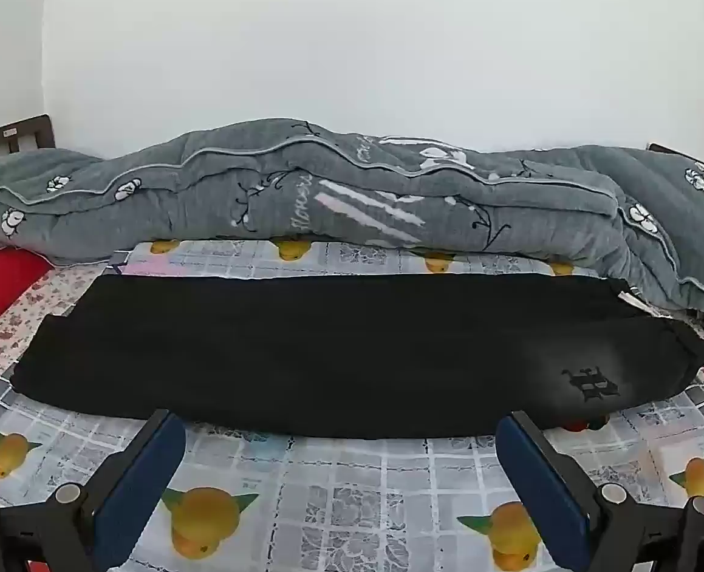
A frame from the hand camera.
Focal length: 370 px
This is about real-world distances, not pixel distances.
How far does the spot at <217, 47> sit from the spot at <481, 376>? Reply in plain English.
Answer:
From the spot at <481, 376> to the spot at <217, 47> it is 91.2 centimetres.
Could you estimate how far the spot at <209, 508> is from the camera? Reply in plain English.
Answer:
The camera sees the spot at <209, 508> at a depth of 24.1 centimetres.
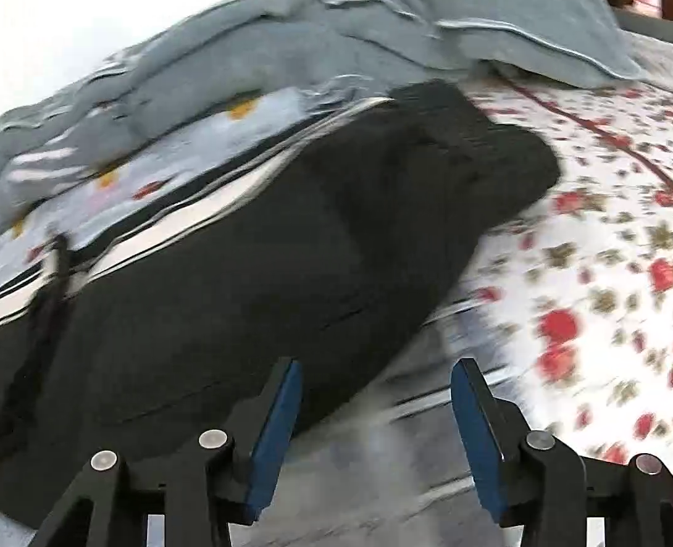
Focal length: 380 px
How far does the spot at <573, 120> sit from the spot at <415, 546>? Reply in plain English.
Answer:
From the spot at <415, 546> to the spot at <573, 120> it is 33.4 centimetres.
Could you estimate how far the spot at <573, 120> is from the camera? Reply in plain English.
Answer:
The camera sees the spot at <573, 120> at a depth of 26.6 centimetres.
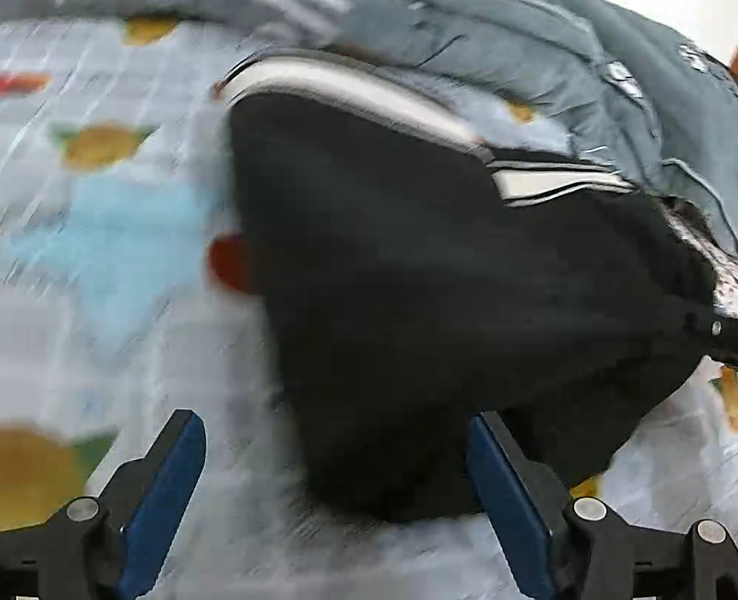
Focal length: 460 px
How far does the spot at <168, 276> sit from the spot at <242, 347>? Reply in plain English.
Answer:
From the spot at <242, 347> to the spot at <168, 276> it is 5.4 centimetres.
Could you estimate how far the spot at <84, 154> is from the camera? Reply in plain English.
Answer:
The camera sees the spot at <84, 154> at a depth of 24.7 centimetres.
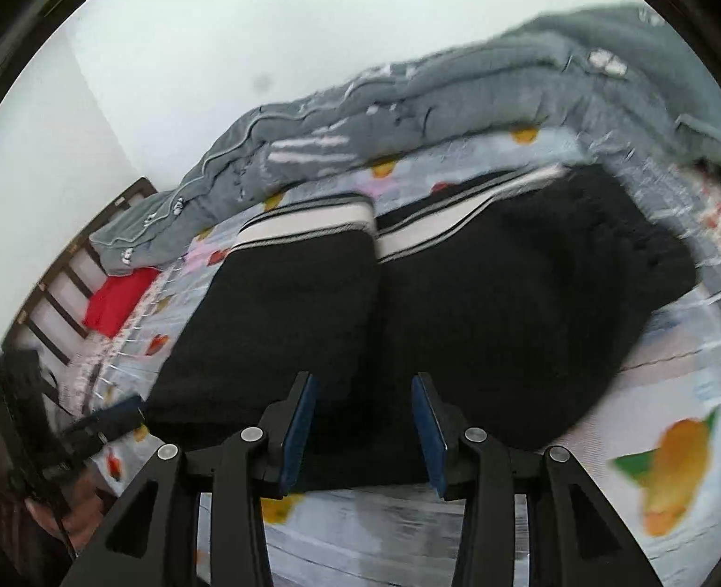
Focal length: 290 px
How far does the spot at <184, 395> sit from the spot at <421, 169>? Reply in plain English.
Answer:
From the spot at <421, 169> to the spot at <184, 395> it is 42.7 centimetres.
Could you estimate how far the spot at <408, 121> is from the camera? Reply in plain English.
Answer:
The camera sees the spot at <408, 121> at a depth of 38.7 centimetres.
